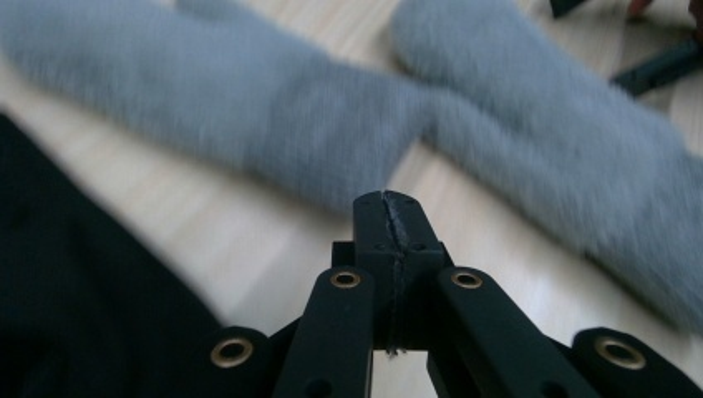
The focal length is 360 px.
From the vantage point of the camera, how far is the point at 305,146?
0.158 metres

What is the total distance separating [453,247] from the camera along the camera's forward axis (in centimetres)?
16.8

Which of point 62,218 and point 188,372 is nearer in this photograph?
point 188,372

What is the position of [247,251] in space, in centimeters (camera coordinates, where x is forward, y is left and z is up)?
(15.9, 4.6, -2.3)

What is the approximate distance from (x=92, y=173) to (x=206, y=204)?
5.8cm

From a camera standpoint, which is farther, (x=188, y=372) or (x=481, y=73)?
(x=481, y=73)

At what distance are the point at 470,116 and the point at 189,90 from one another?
0.139m

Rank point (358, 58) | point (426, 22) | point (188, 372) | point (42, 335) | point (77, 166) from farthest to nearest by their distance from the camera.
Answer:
point (358, 58) → point (426, 22) → point (77, 166) → point (42, 335) → point (188, 372)

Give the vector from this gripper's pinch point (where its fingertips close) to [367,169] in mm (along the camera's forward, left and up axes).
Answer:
(39, 3, 20)

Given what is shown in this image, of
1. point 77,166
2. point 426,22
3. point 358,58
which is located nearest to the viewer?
point 77,166

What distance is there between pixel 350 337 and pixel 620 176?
0.522 ft

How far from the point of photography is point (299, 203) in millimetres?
173

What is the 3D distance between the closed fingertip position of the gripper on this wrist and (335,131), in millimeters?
62

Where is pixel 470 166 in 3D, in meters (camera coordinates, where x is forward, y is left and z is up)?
(0.185, -0.061, 0.017)

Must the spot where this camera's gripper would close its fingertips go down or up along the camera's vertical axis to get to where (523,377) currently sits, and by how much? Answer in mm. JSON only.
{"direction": "down", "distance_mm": 17}

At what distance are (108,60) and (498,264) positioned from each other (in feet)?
0.708

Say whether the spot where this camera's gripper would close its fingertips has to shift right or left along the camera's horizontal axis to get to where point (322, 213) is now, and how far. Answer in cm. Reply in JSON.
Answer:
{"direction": "left", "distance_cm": 2.3}

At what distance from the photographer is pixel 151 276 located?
137mm

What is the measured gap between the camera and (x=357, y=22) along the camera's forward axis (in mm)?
247

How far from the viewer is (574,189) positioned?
15.8cm

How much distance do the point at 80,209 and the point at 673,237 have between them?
0.808 ft

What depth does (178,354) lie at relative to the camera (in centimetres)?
11.9

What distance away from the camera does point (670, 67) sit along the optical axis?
20.0cm

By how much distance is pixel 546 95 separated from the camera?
0.562 feet

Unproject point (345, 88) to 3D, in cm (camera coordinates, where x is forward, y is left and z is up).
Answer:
(17.1, 0.3, 5.3)

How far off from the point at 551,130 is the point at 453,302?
5.34 inches

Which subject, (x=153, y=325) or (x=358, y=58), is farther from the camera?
(x=358, y=58)
